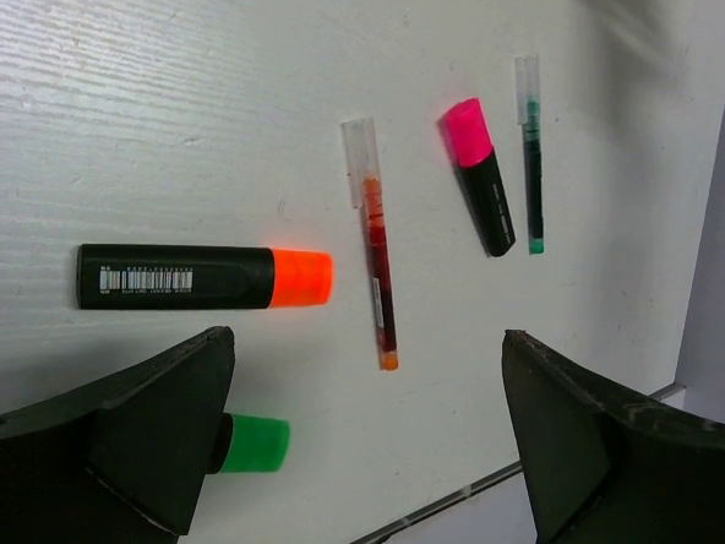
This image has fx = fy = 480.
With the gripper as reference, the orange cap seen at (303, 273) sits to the left.
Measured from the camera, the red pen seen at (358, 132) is 24.2cm away.
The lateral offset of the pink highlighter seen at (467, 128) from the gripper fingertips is 5.3cm right.
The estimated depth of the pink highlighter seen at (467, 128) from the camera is 28.0cm.
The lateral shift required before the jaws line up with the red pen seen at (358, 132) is 0.8cm left.
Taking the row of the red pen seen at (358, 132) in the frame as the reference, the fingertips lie below it.
